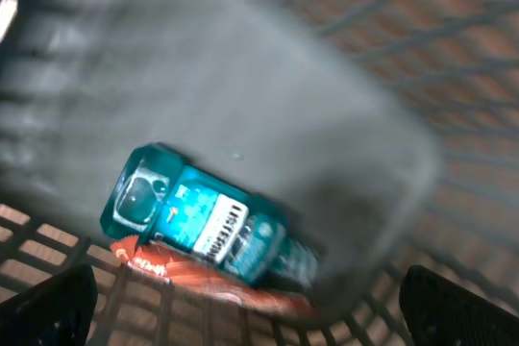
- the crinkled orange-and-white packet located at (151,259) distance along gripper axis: 103 millimetres
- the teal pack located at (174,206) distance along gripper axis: 128 millimetres
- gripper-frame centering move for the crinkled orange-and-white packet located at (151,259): left 67 millimetres and down 81 millimetres
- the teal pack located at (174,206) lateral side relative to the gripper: left
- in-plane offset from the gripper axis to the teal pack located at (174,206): left 53 millimetres and down 52 millimetres
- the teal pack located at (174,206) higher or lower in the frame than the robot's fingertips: higher
